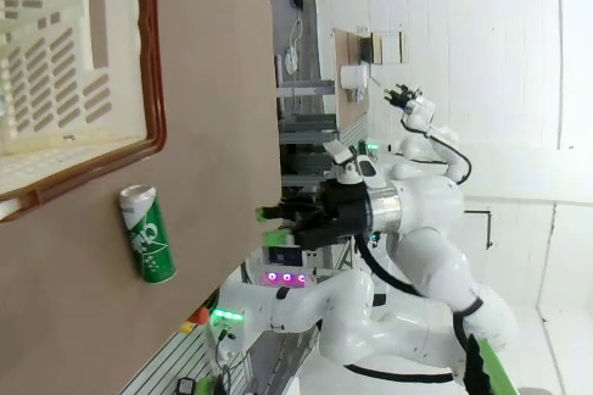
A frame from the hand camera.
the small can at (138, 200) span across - 0.05 m.
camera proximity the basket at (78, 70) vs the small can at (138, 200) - The basket.
